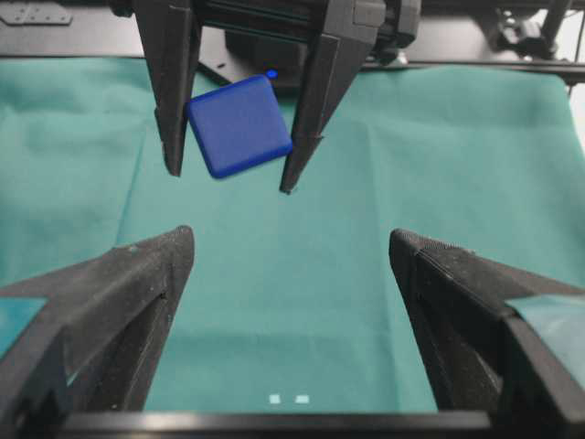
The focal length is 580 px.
[request] Estimate the camera's range to point (414,293). Tell me briefly.
[reply] Somewhere near 145 mm.
[request] Length of the straight line joining point (350,365) and point (404,219)? Tell me briefly.
[reply] Straight line: 160 mm.
[request] farther from camera: point (362,337) than point (421,79)? Return a boolean.
[reply] False
[request] Judging from the image, how far is point (362,337) from point (421,79)? Tell me briefly.
[reply] Straight line: 335 mm.
